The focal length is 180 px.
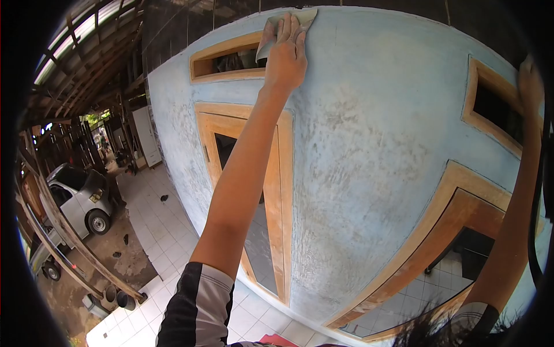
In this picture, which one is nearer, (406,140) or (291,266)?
(406,140)

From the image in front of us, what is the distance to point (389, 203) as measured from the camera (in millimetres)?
332

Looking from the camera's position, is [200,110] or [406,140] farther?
[200,110]

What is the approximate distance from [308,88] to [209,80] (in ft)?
1.214

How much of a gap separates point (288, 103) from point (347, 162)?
182 mm

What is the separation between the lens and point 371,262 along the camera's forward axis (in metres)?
0.445

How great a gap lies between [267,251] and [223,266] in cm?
69.4

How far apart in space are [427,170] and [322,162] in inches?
9.08

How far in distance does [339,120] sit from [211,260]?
0.327 metres

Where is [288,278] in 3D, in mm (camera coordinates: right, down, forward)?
(11, 568, 883)

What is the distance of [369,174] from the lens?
33.7 cm

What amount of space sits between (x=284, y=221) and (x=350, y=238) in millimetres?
243

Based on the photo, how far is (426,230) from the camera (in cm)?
30.1

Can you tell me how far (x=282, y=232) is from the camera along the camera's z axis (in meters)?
0.658

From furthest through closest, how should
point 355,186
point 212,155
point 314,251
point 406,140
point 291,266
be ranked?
point 291,266, point 212,155, point 314,251, point 355,186, point 406,140

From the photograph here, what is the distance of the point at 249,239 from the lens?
944 millimetres

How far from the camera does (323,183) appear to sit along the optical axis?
1.373 feet

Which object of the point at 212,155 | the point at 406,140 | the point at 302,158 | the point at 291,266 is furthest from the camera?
the point at 291,266

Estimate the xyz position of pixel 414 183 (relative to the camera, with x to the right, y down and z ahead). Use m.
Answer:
(0.248, 0.012, 0.279)

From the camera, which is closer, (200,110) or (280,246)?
(200,110)

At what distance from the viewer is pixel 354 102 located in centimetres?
28.8

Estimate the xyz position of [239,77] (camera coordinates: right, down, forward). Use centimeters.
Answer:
(-12.6, -27.1, 41.3)

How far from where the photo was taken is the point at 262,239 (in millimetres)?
837
